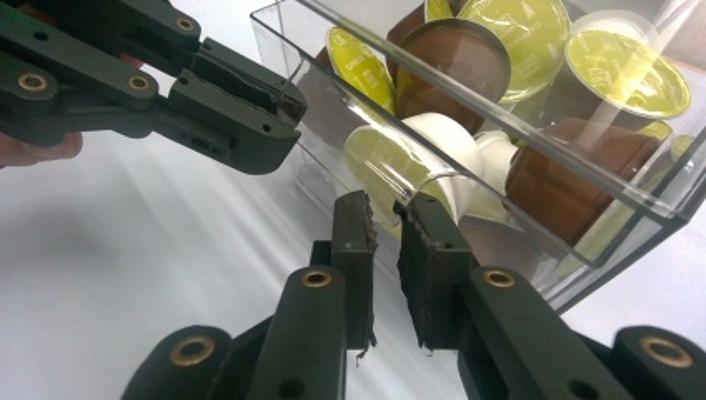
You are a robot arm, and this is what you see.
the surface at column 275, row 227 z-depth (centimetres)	20.8
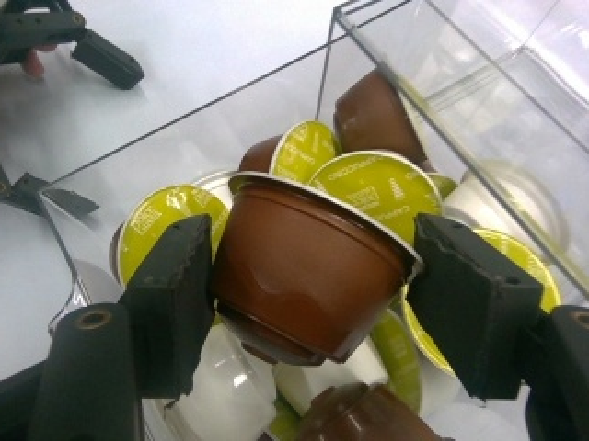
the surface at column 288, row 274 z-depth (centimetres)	7.4
